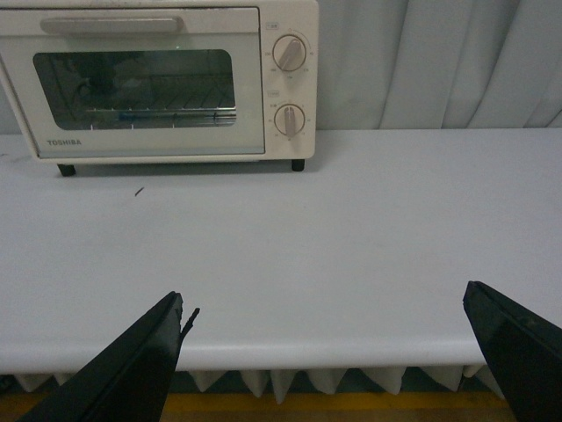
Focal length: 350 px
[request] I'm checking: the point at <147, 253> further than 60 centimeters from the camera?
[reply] nope
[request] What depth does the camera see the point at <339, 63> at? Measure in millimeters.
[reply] 585 millimeters
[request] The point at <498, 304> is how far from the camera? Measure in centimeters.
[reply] 8.6 centimeters
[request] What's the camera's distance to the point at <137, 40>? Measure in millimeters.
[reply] 414 millimeters
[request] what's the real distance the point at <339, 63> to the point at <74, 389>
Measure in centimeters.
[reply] 61.0 centimeters
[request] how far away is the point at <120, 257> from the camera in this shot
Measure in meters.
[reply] 0.364 meters
